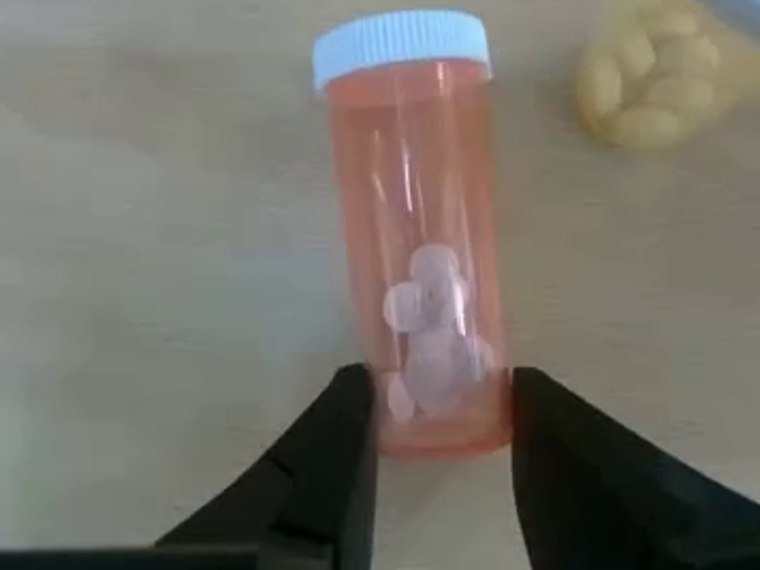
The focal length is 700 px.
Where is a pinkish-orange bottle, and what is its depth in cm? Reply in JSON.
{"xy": [400, 65], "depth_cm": 9.8}
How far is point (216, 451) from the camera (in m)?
0.123
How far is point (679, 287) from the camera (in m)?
0.119
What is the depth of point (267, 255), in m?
0.123
